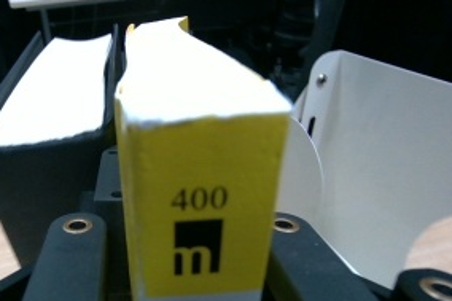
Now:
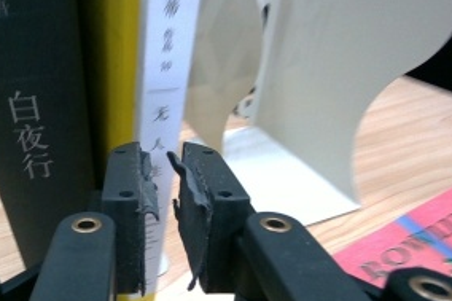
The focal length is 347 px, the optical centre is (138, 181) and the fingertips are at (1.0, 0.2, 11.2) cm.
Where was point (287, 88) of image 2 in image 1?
[336, 186]
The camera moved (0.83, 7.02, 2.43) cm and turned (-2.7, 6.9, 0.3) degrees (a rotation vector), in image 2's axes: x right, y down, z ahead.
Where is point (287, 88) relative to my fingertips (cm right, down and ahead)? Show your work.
Match in image 1: (336, 186)
Lens distortion: small
Without the rotation = (336, 186) rotated by (2.7, -6.9, -0.3) degrees = (284, 169)
Parallax in y = 169 - 88 = 81 px
Pixels from centre = 169 - 181 = -12 px
Depth = (focal length × move down - pixels from centre × move ahead) / parallax = (347 × 7.02 - (-12) × 2.43) / 81 = (2435.94 - (-29.16)) / 81 = 2465.1 / 81 = 30.4 cm
Right of the camera ≈ 13.2 cm
Down from the camera ≈ -8.3 cm
From the fingertips = (right, down, depth) - fingertips = (13.2, -8.3, 30.4) - (1.0, 0.2, 11.2) = (12.2, -8.5, 19.2) cm
If I closed now, would that point be between the fingertips? no
